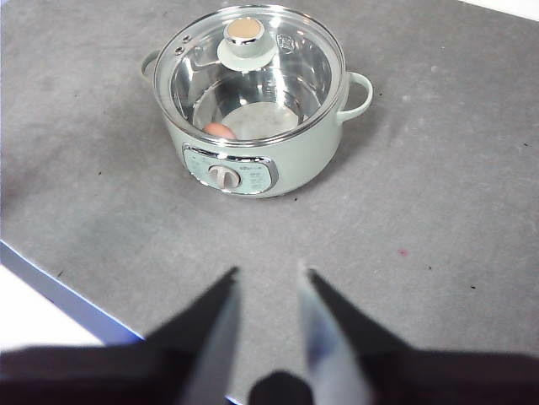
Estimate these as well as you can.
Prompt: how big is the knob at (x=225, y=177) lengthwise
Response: 4.0 cm

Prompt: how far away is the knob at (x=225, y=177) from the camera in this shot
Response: 45.8 cm

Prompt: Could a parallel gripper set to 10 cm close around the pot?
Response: no

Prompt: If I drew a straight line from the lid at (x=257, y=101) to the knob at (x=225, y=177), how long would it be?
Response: 18.1 cm

